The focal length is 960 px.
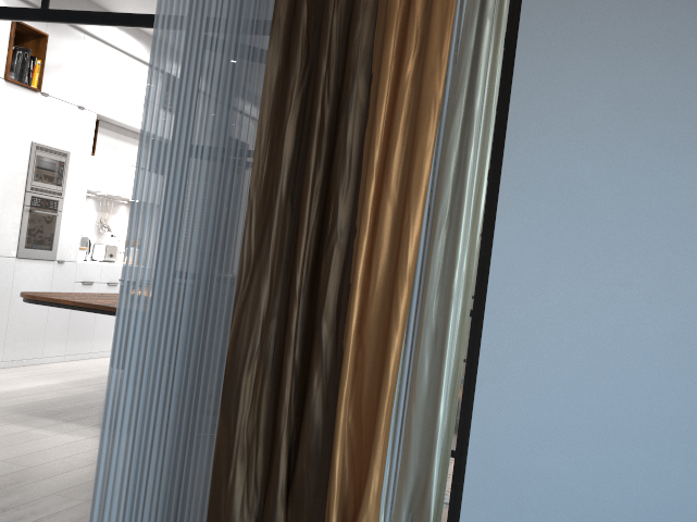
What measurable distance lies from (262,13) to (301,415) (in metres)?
1.49

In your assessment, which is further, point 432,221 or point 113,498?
point 113,498

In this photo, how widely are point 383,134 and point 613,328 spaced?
1.03 meters

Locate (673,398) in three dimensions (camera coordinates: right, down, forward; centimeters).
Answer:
(107, 45, 317)

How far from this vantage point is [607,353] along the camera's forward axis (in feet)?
10.6

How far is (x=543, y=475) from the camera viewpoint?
327 centimetres

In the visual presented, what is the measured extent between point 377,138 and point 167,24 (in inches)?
39.0

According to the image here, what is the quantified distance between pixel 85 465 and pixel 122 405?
167cm

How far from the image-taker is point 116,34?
9266 mm

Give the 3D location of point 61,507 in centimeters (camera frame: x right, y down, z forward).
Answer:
(-127, 109, 429)

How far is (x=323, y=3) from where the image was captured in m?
3.39

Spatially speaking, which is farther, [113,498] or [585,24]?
[113,498]

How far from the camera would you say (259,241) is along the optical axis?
3.38m

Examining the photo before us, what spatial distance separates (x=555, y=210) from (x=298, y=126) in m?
0.94

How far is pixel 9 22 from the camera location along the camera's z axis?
7743mm

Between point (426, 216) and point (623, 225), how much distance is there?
662mm

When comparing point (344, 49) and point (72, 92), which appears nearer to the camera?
point (344, 49)

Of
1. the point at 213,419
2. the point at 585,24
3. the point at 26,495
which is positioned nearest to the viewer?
the point at 585,24

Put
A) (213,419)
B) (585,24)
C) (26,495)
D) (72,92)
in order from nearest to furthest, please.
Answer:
(585,24)
(213,419)
(26,495)
(72,92)

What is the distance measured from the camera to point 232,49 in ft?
11.7

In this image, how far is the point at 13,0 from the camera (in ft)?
13.6

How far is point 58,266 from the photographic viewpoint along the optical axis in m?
8.87

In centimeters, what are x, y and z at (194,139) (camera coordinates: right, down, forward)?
(-58, -45, 360)
